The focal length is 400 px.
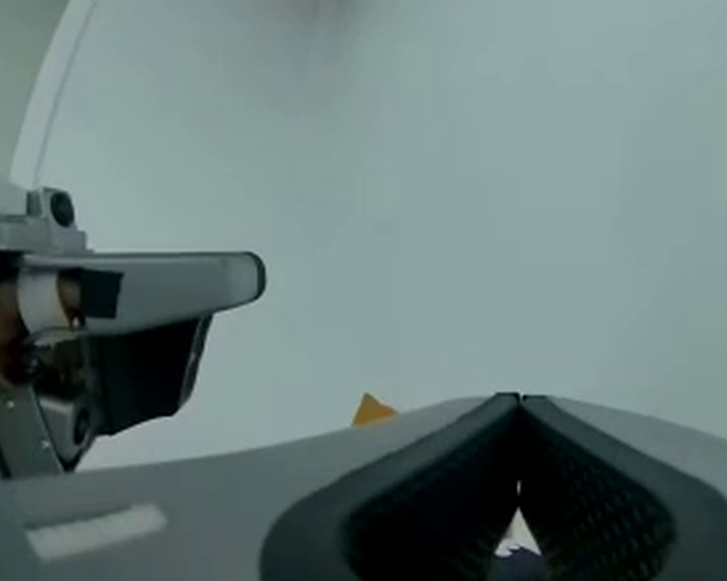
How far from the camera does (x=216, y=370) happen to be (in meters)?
1.482

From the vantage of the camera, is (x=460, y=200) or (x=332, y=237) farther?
(x=332, y=237)

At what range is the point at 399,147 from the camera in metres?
0.926

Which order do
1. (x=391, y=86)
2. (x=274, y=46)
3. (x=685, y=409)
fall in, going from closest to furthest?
(x=685, y=409) → (x=391, y=86) → (x=274, y=46)

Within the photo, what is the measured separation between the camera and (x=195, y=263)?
184 millimetres

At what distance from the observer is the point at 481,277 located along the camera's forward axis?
2.171 feet

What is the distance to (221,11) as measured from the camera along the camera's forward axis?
144.5 cm

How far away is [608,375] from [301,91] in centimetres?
157.7

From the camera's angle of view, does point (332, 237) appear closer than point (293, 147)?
Yes

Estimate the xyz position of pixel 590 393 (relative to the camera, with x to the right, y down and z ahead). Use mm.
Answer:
(282, 148, 469)

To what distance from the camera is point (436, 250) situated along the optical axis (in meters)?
0.774

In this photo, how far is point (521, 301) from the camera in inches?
22.90

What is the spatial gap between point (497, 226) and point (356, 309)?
1.661ft

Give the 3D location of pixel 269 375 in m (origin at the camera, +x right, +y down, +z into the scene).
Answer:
(-0.343, 0.305, 1.549)

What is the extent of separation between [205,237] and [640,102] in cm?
143.7

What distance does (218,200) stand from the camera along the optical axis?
4.936ft

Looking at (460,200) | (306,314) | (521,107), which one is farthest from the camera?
(306,314)

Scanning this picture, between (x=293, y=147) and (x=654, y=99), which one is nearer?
(x=654, y=99)

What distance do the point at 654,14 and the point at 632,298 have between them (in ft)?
1.318

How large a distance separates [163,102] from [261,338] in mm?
908

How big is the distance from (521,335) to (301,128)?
1.309m

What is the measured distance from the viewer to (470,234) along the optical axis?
2.261 ft

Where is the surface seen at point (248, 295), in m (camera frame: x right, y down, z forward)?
(-0.054, 0.003, 0.202)
